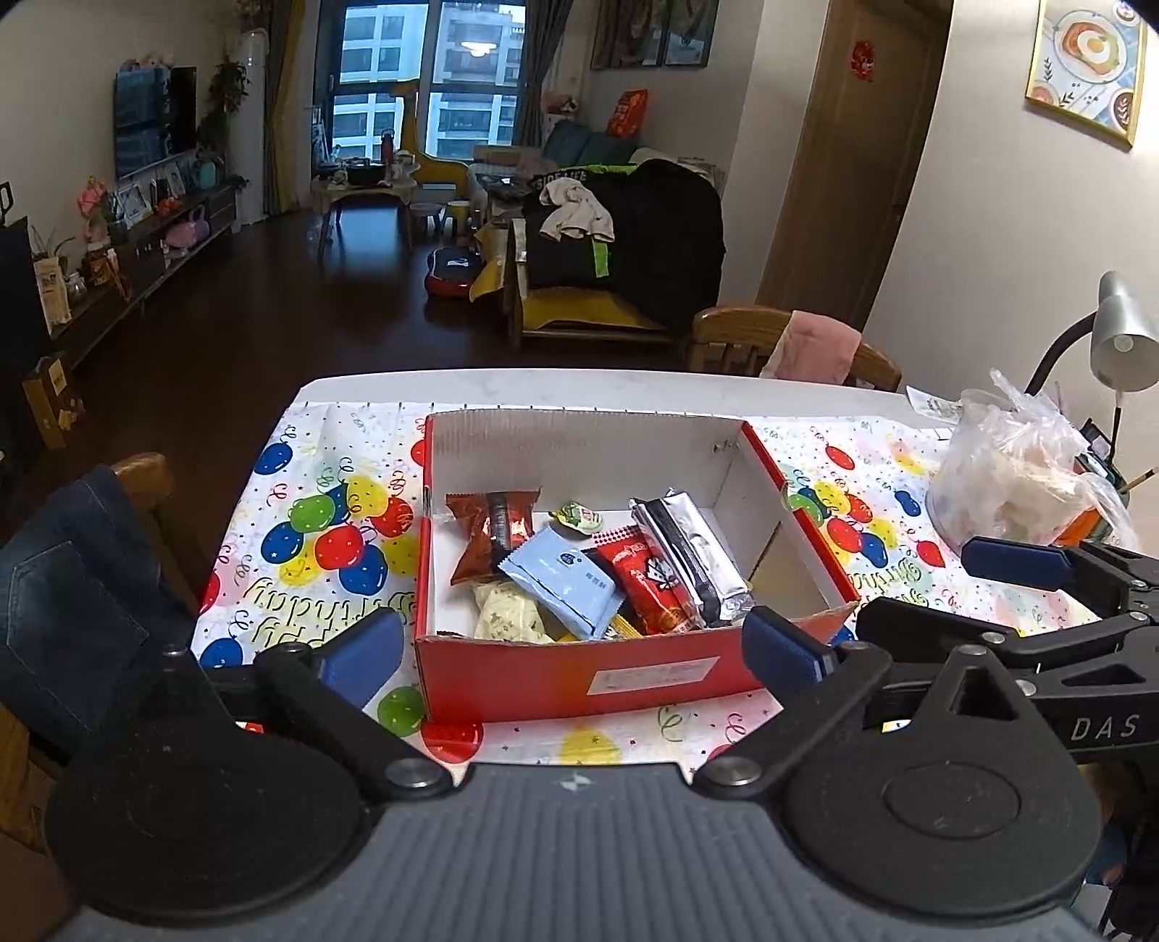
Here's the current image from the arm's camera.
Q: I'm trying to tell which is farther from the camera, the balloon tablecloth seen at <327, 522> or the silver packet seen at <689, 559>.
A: That would be the balloon tablecloth.
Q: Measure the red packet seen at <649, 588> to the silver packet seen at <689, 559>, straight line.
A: Estimated: 3.6 centimeters.
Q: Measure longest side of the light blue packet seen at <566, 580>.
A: Somewhere around 8.4 centimeters.
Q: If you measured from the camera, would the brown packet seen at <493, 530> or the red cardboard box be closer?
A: Closer: the red cardboard box
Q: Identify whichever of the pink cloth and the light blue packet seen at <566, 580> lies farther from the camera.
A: The pink cloth, it's more distant.
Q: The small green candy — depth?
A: It's roughly 48.0 centimeters from the lens.
